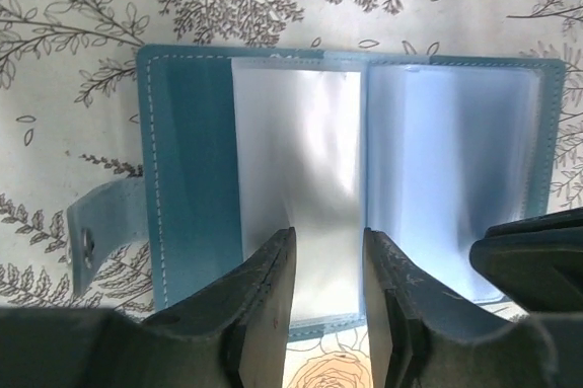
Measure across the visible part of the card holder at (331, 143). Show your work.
Physical size: about 15.7 cm
Opposite edges: (145, 189), (545, 201)
Apparent size = sqrt((545 - 145)^2 + (201 - 189)^2) = 400 px
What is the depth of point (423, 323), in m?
0.070
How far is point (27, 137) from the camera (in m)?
0.133
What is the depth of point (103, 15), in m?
0.133
